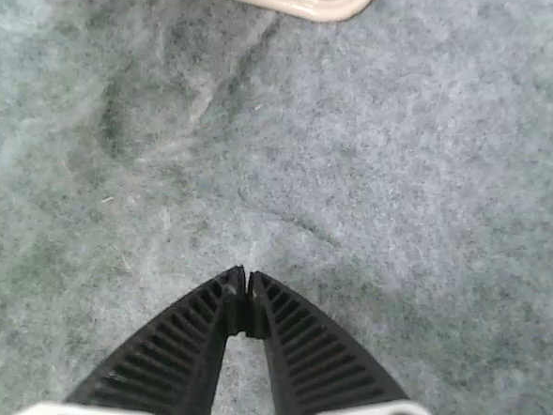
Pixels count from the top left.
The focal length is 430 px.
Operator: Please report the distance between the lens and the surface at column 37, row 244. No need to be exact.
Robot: ~15 centimeters.
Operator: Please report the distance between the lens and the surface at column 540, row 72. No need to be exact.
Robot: ~14 centimeters.
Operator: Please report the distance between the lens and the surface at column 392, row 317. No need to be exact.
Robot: ~13 centimeters.
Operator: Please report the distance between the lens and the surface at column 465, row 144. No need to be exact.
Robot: ~14 centimeters.
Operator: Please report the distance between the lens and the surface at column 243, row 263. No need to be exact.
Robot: ~14 centimeters.
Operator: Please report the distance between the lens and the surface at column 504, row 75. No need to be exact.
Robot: ~15 centimeters.
